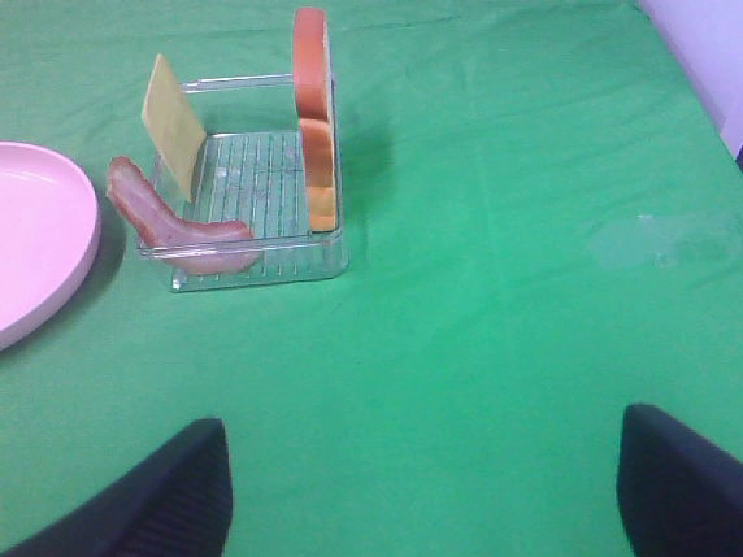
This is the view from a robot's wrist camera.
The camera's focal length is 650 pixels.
Is the green cloth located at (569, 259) found on the right side of the jaws from the camera's view?
=> Yes.
How far forward, along the gripper's axis, is the green cloth from the tips of the jaws? Reply in plain English.
=> Looking down the gripper's axis, the fingertips are behind the green cloth by 34.2 centimetres.
